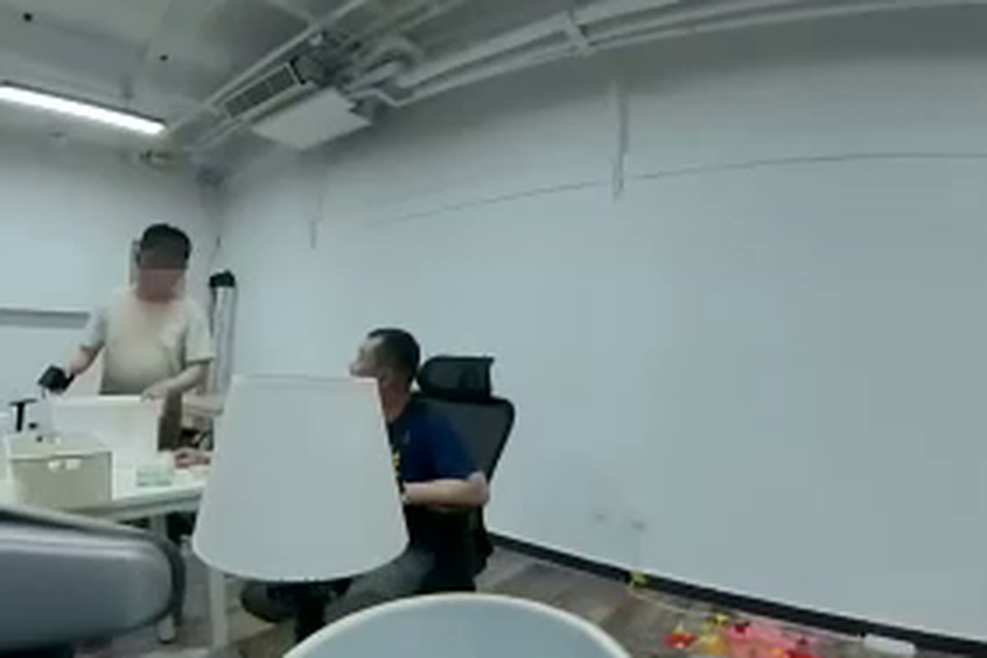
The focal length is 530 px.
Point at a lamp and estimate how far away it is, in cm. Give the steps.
Location: (295, 481)
Edges: (299, 376), (299, 586)
Size in the image = 586 - 376 = 210 px
True size: about 18.1 cm
Depth = focal length * true size / size in the image = 530 * 18.1 / 210 = 45.7 cm
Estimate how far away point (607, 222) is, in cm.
265.8
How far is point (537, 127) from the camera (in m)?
2.894
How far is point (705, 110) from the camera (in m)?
2.300
